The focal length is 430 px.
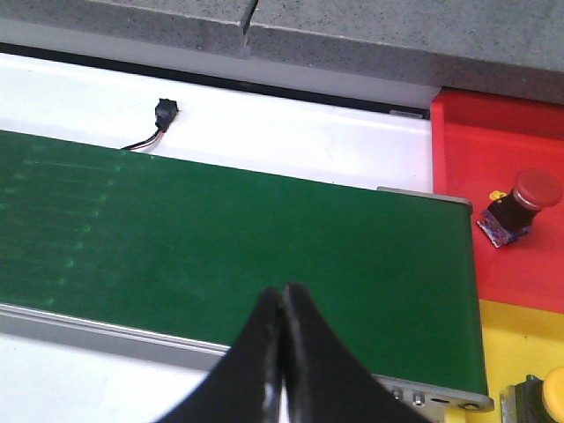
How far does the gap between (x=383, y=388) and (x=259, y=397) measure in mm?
20

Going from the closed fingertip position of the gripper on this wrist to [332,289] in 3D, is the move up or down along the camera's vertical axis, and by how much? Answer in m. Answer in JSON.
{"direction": "down", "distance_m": 0.031}

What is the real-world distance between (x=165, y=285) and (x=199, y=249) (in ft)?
0.116

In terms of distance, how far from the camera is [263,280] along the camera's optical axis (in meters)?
0.312

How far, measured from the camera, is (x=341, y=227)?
0.340 metres

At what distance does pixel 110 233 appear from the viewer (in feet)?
1.077

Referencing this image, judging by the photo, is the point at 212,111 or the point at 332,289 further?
the point at 212,111

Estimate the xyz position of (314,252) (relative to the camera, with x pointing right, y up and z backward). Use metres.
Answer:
(0.026, -0.039, -0.327)

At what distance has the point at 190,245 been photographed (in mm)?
326

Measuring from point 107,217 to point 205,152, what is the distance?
15.9 centimetres

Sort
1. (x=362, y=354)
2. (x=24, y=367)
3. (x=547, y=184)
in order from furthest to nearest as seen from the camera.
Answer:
(x=547, y=184)
(x=24, y=367)
(x=362, y=354)

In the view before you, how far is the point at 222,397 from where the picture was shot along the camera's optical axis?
66mm

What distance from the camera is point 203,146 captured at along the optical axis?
0.476m

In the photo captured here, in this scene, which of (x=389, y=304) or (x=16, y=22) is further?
(x=16, y=22)

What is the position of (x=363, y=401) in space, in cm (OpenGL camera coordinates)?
(1.2, -2.9, -6.4)

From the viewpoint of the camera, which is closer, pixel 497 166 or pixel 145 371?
pixel 145 371

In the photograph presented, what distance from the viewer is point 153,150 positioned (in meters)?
0.470

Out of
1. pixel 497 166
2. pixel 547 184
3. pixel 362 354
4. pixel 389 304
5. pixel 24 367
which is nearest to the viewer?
pixel 362 354

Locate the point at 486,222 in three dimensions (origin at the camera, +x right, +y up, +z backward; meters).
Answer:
(0.197, -0.020, -0.416)

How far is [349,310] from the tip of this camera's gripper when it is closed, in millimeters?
196

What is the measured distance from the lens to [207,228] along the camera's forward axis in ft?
1.098

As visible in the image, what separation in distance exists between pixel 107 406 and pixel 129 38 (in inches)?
14.84

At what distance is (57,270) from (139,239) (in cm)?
5.9

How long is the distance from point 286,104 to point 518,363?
1.156 feet

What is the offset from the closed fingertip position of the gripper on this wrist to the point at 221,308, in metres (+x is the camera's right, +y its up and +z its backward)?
(-0.042, -0.042, -0.182)

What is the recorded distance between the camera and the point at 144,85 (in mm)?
529

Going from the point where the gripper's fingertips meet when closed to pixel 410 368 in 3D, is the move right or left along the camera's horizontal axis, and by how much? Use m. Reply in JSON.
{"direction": "right", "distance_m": 0.081}
